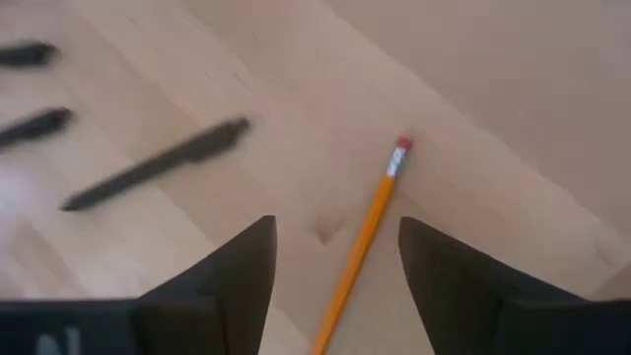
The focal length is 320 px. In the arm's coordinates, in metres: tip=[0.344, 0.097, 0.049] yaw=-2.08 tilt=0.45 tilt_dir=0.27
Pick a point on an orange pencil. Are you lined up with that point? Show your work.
Orange pencil: pixel (363, 237)
Where the gripper would land: (369, 212)
Gap right in the image ≈ -0.003 m
Gap up in the image ≈ -0.012 m
Image right, in the arm's axes = (cos(yaw), sin(yaw)) = (cos(-2.08), sin(-2.08)) = (-0.487, -0.873)
Image up, in the arm's axes = (-sin(yaw), cos(yaw)) = (0.873, -0.487)
Move = gap right * image right + gap up * image up = -0.003 * (-0.487, -0.873) + (-0.012) * (0.873, -0.487) = (-0.009, 0.008) m
Goal = tip + move = (0.344, 0.097) + (-0.009, 0.008) = (0.335, 0.105) m
Length of the move = sqrt((-0.009)^2 + 0.008^2) = 0.012 m
Lined up (within 0.02 m)? 0.012 < 0.02, so yes
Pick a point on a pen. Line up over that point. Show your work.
Pen: pixel (158, 168)
Where the gripper would land: (369, 212)
Gap right in the image ≈ -0.120 m
Gap up in the image ≈ 0.021 m
Image right, in the arm's axes = (cos(yaw), sin(yaw)) = (cos(-2.08), sin(-2.08)) = (-0.487, -0.873)
Image up, in the arm's axes = (-sin(yaw), cos(yaw)) = (0.873, -0.487)
Move = gap right * image right + gap up * image up = -0.120 * (-0.487, -0.873) + 0.021 * (0.873, -0.487) = (0.077, 0.095) m
Goal = tip + move = (0.344, 0.097) + (0.077, 0.095) = (0.421, 0.192) m
Length of the move = sqrt(0.077^2 + 0.095^2) = 0.122 m
Already lined up (within 0.02 m)? 0.122 >= 0.02, so no
